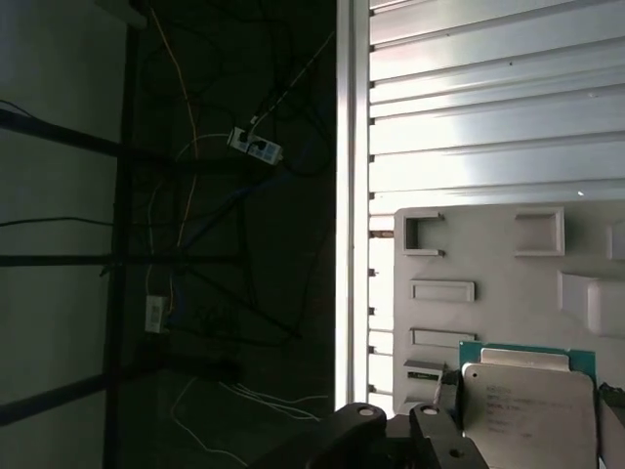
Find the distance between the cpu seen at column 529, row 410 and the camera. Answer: It's roughly 12.0 centimetres from the lens.
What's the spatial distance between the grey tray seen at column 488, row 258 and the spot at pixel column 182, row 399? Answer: It comes to 154.2 centimetres.
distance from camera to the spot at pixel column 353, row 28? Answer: I'd say 40.5 centimetres.
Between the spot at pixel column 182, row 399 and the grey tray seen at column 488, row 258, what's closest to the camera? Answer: The grey tray seen at column 488, row 258 sits closer.
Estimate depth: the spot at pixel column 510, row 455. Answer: It's roughly 11.9 centimetres from the lens.
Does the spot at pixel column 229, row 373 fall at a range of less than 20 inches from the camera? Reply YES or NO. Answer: NO.
